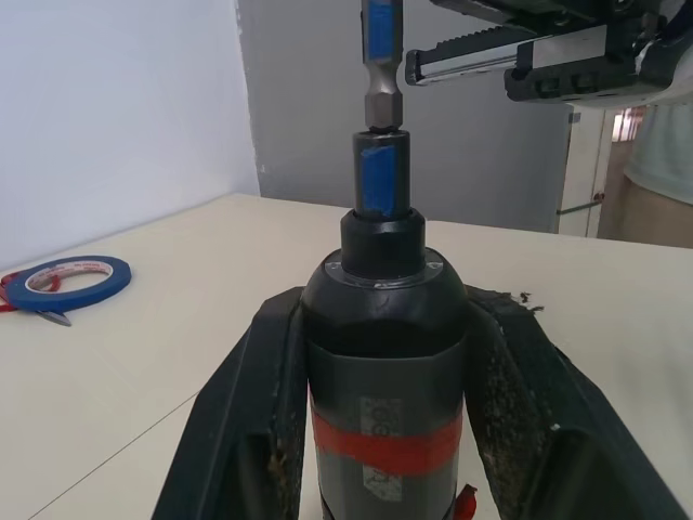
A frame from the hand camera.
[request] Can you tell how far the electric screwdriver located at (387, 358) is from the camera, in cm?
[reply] Its depth is about 7.4 centimetres.
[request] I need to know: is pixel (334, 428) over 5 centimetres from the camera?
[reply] yes
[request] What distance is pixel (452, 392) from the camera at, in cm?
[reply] Looks like 8.1 centimetres.
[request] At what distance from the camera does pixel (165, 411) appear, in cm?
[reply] The camera is 27.0 centimetres from pixel (165, 411).
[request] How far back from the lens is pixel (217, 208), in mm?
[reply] Somewhere near 722 millimetres.
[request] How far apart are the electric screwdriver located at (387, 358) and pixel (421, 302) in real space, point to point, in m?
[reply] Estimated: 0.011 metres.
